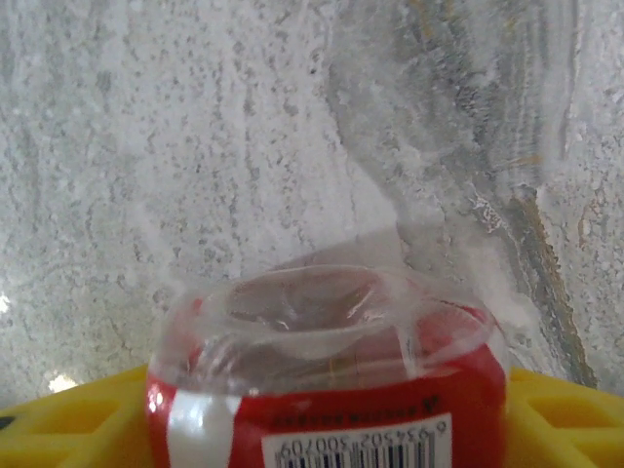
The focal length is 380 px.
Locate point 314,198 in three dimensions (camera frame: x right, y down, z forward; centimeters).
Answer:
(-0.1, -1.0, 10.1)

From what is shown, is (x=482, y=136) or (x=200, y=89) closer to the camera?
(x=200, y=89)

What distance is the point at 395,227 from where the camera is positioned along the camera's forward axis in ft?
0.36

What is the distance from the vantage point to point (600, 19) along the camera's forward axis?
121 millimetres

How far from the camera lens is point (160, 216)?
0.300 feet

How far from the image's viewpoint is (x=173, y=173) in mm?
91

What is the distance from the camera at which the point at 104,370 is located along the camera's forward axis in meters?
0.09

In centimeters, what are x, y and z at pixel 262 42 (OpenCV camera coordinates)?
(-1.3, -4.7, 9.4)

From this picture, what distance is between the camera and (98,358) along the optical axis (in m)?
0.09

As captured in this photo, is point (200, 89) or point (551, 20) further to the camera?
point (551, 20)

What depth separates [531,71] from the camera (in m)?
0.12

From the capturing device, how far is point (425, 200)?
0.11 m

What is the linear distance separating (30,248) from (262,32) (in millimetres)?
74

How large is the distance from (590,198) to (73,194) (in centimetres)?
15.3

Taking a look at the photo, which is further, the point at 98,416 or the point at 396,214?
the point at 396,214

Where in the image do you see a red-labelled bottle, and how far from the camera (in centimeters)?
(331,390), 5.4 centimeters
